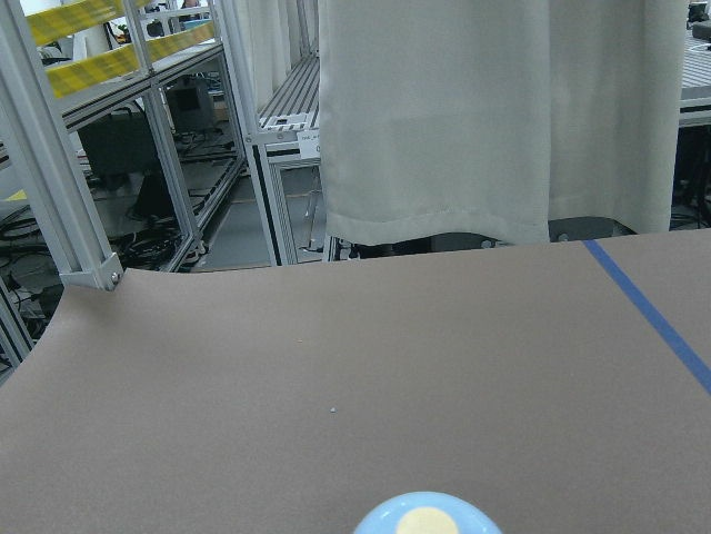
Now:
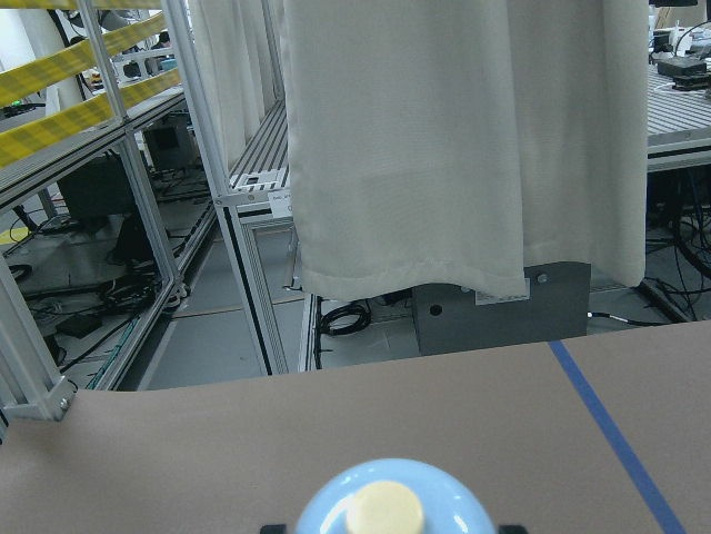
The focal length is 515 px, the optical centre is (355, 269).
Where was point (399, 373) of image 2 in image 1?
[436, 263]
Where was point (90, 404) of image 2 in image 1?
[138, 281]
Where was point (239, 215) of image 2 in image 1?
[268, 154]
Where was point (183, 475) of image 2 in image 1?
[232, 335]
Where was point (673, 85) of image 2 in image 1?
[708, 46]
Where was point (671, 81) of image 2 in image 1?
[706, 43]
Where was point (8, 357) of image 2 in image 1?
[66, 223]
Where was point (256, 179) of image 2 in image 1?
[285, 121]
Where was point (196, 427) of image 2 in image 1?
[241, 301]
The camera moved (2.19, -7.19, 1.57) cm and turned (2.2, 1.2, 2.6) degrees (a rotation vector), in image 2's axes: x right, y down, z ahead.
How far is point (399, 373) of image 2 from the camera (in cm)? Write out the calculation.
Match in image 1: (436, 263)
Lens distortion: small
Without the rotation = (436, 263) rotated by (-2.2, -1.2, -2.6) degrees = (425, 279)
Disparity in y = 279 − 373 = -94 px
Pixels from centre = 279 − 269 = 10 px
Depth = (focal length × move down − pixels from centre × move ahead) / disparity = (515 × (-7.19) − 10 × 1.57) / (-94) = (-3702.85 − 15.7) / (-94) = -3718.55 / (-94) = 39.6 cm
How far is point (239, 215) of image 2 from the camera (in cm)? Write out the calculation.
Match in image 1: (268, 154)
Lens distortion: small
Without the rotation = (268, 154) rotated by (-2.2, -1.2, -2.6) degrees = (253, 178)
Disparity in y = 178 − 215 = -37 px
Pixels from centre = 178 − 269 = -91 px
Depth = (focal length × move down − pixels from centre × move ahead) / disparity = (515 × (-7.19) − (-91) × 1.57) / (-37) = (-3702.85 − (-142.87)) / (-37) = -3559.98 / (-37) = 96.2 cm
